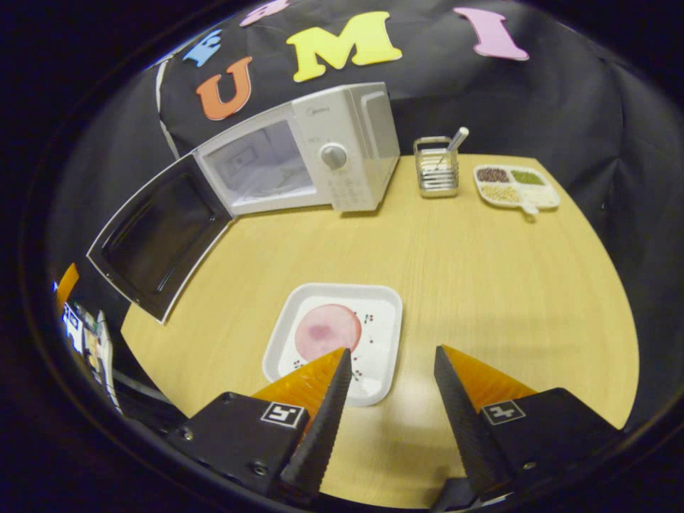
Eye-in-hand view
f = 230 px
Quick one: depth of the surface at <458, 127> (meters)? 0.512
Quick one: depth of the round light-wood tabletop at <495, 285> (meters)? 0.219
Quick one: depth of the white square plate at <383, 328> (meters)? 0.225
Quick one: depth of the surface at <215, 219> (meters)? 0.493
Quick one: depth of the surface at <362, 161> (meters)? 0.309
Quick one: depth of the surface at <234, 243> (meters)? 0.470
